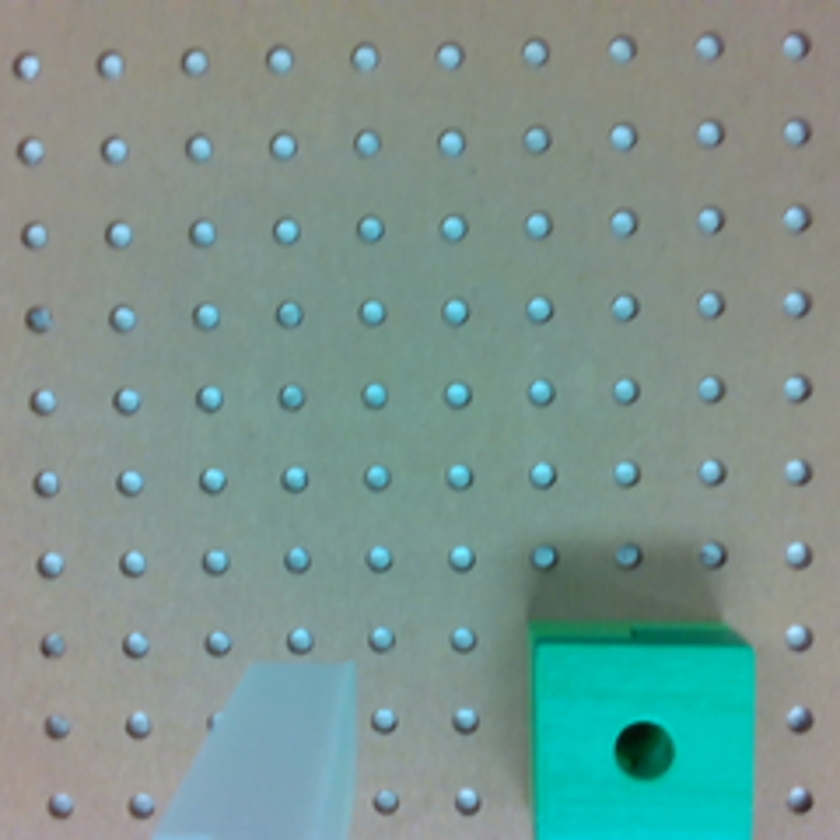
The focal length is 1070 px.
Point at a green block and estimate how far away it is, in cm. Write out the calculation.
Pixel: (642, 708)
Opposite edges: (533, 731), (754, 731)
Size in the image = 754 - 533 = 221 px
Physical size ~ 6.0 cm
Depth = focal length * physical size / size in the image = 1070 * 6.0 / 221 = 29.0 cm
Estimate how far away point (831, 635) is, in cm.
32.5
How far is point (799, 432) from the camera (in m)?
0.322
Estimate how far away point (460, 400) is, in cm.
32.6
